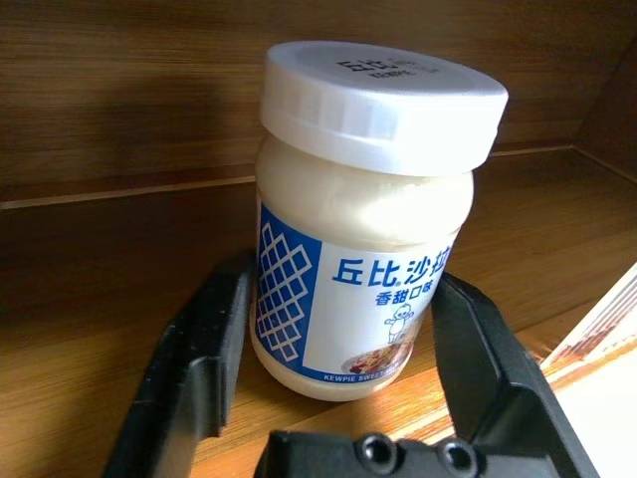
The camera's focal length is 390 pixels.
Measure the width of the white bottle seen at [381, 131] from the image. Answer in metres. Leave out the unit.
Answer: 0.046
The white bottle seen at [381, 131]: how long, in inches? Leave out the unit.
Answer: 3.8
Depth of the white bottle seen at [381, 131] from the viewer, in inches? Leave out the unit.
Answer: 2.7
